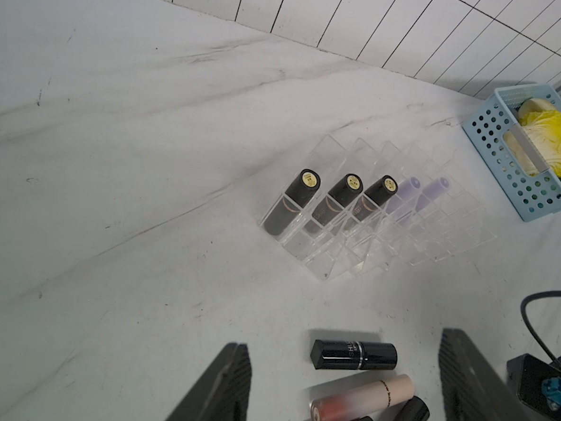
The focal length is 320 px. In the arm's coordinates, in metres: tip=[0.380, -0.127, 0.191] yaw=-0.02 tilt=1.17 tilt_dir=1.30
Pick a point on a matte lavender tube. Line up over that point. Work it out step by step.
Matte lavender tube: at (410, 192)
Where the gripper would land: (200, 392)
Offset right in the image: about 0.147 m
Offset up in the image: about 0.152 m
Image right, in the arm's axes = (cos(yaw), sin(yaw)) = (cos(-0.02), sin(-0.02)) = (1.000, -0.020)
Image up, in the arm's axes = (-sin(yaw), cos(yaw)) = (0.020, 1.000)
Move = offset right * image right + offset up * image up = 0.147 * (1.000, -0.020) + 0.152 * (0.020, 1.000) = (0.150, 0.149) m
Target = tip + move = (0.380, -0.127) + (0.150, 0.149) = (0.530, 0.022) m
Distance to move = sqrt(0.150^2 + 0.149^2) = 0.211 m
Lined up before the move (within 0.02 m)? 0.211 >= 0.02, so no
